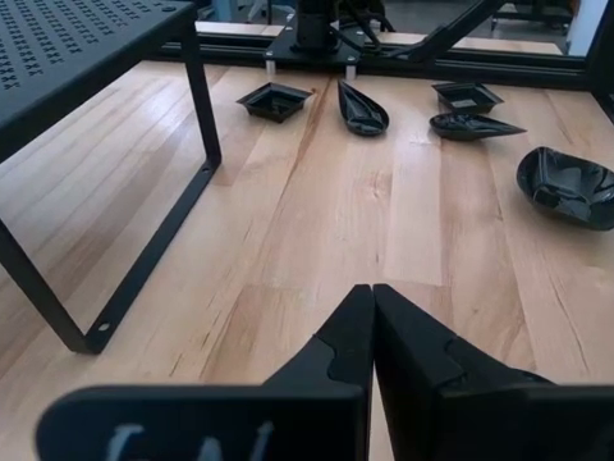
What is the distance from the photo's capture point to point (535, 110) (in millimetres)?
471

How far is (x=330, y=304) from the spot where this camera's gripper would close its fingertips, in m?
0.167

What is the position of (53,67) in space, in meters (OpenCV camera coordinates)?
(-0.129, -0.083, 0.220)

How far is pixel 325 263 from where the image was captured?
300 millimetres

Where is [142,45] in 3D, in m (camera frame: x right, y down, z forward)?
(-0.099, -0.112, 0.258)

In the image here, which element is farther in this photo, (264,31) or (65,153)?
(264,31)

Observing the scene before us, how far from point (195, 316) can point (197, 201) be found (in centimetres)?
12.2

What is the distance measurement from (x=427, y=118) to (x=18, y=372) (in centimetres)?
42.5

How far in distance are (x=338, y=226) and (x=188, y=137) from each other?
20.7 cm

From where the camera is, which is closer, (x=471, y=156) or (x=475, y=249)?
(x=475, y=249)

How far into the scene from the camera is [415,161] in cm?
39.4

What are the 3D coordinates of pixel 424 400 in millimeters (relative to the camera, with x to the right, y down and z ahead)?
(18, 26, 63)

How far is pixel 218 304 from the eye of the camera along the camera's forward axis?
10.89 inches

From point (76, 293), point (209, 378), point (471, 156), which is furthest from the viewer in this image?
point (471, 156)

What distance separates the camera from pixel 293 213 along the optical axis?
0.343 meters

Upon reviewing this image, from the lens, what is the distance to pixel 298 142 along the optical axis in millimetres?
426

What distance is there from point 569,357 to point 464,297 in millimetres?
70

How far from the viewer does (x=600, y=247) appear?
301mm

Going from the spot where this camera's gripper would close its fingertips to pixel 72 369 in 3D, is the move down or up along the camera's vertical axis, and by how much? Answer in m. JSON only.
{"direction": "down", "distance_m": 0.060}

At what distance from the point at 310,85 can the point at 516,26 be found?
138.56 inches

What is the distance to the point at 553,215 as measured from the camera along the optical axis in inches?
12.85

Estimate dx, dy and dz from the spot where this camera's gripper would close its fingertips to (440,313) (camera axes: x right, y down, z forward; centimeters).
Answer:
(6.9, 3.3, 15.5)

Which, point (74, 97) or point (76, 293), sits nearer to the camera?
point (74, 97)

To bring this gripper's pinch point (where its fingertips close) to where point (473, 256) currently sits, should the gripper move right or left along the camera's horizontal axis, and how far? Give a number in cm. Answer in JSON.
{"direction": "right", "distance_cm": 10.6}

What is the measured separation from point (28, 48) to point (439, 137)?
349 millimetres

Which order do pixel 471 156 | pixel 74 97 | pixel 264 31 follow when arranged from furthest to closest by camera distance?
pixel 264 31 → pixel 471 156 → pixel 74 97

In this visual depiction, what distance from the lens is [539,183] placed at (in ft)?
1.078
